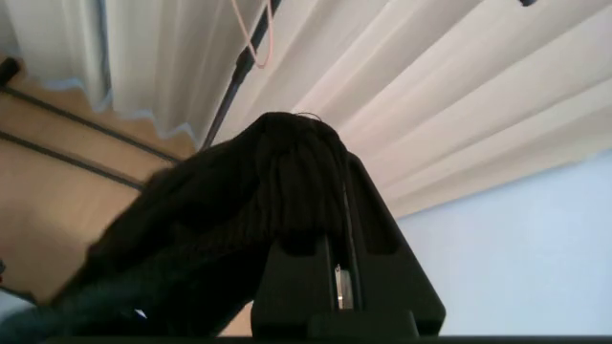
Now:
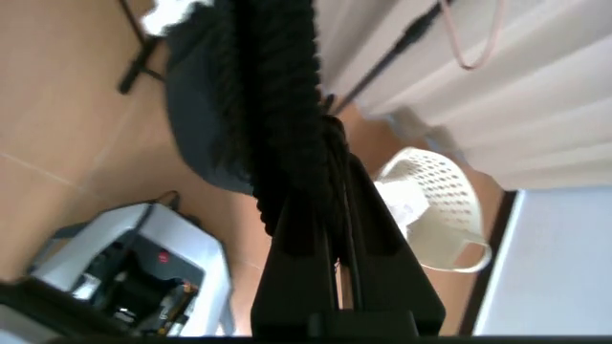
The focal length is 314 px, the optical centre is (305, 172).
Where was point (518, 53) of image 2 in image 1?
[350, 88]
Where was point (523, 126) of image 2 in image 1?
[373, 154]
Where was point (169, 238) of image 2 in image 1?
out of view
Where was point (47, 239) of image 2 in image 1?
out of view
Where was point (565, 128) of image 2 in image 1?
[401, 152]
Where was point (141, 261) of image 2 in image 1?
out of view
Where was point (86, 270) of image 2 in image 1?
out of view
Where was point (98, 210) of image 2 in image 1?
out of view
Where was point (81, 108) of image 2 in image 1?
out of view
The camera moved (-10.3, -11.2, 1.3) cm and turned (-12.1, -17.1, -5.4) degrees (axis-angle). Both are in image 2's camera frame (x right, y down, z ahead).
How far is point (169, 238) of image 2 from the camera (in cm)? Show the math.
Match in image 1: out of view, so can't triangulate
Depth by eye ≈ 95.3 cm
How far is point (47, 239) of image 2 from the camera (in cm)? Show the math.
Match in image 1: out of view, so can't triangulate
Depth by eye ≈ 109.7 cm
